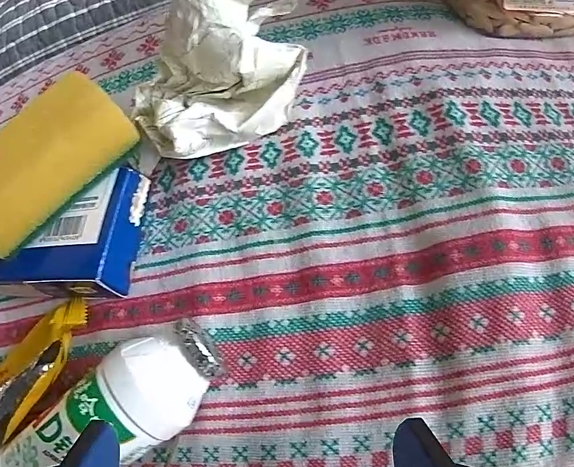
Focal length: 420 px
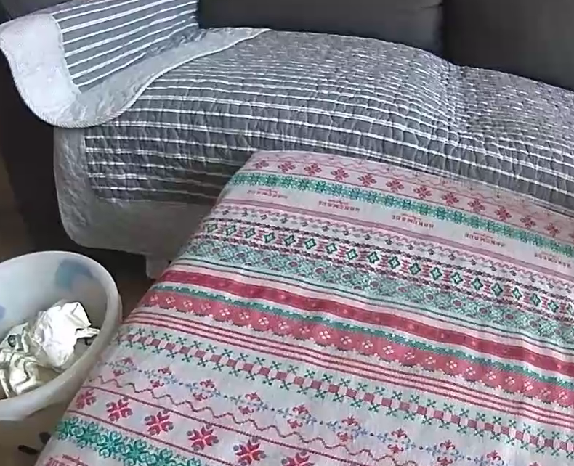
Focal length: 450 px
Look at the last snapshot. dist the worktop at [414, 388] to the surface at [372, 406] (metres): 0.031
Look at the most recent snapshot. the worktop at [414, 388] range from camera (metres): 0.260
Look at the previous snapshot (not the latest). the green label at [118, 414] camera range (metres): 0.118
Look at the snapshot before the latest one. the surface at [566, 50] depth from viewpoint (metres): 0.197
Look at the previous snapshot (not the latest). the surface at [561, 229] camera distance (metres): 0.147
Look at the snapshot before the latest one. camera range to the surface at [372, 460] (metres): 0.127
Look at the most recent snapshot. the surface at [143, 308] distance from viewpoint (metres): 0.320
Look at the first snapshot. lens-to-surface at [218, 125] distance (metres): 0.183
